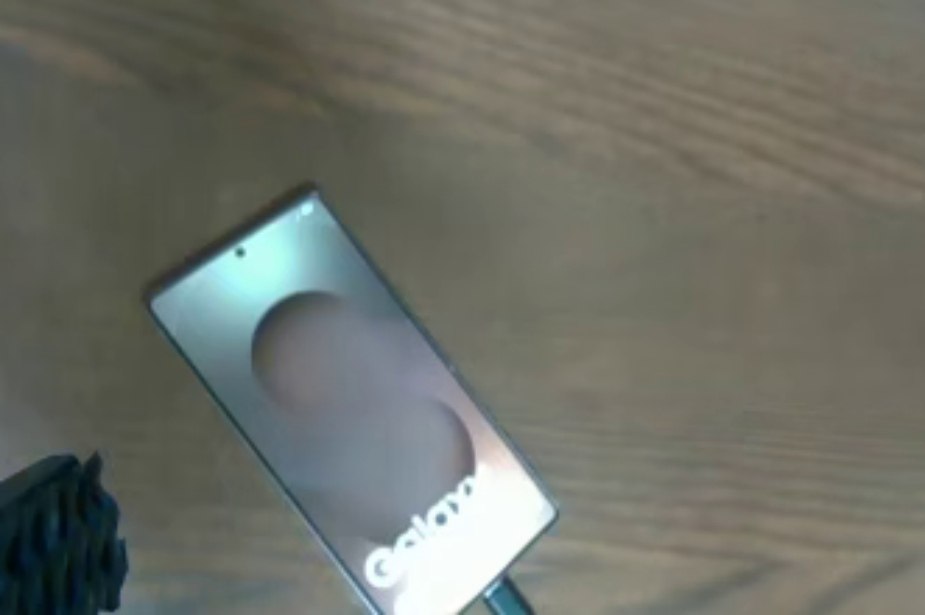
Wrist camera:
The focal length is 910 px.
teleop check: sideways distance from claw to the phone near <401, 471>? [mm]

Estimate: 66 mm left.

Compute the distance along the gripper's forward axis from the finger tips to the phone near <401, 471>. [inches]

Something like 7.7 in.

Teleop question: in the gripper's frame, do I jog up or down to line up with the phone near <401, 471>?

The gripper should go down.

